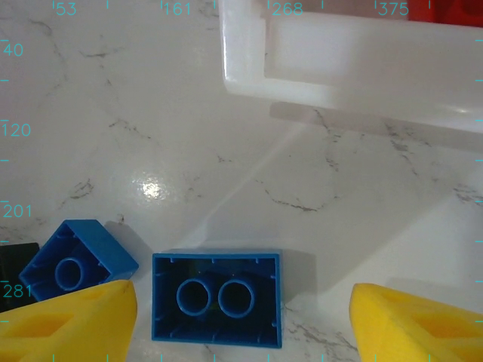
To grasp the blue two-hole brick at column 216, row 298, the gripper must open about 31 mm.
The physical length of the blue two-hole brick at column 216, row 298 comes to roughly 48 mm.
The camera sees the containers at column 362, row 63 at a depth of 89 mm.
